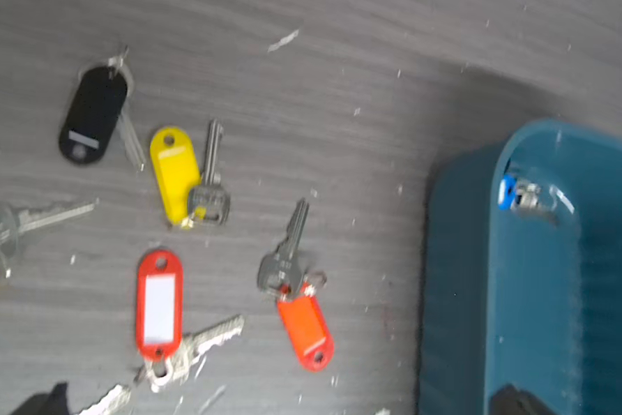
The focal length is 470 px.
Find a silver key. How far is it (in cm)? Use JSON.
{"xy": [279, 266], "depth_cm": 25.9}
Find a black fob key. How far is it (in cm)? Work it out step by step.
Position in the image: (102, 86)
Edges: (74, 163), (111, 67)
Size in the image = sqrt((111 - 74)^2 + (163 - 67)^2) = 103 px
Physical size: about 4.8 cm
Distance from the camera = focal length * physical size / size in the image = 470 * 4.8 / 103 = 21.9 cm
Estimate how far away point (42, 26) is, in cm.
22.8
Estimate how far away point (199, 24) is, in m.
0.259
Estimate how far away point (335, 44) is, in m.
0.292
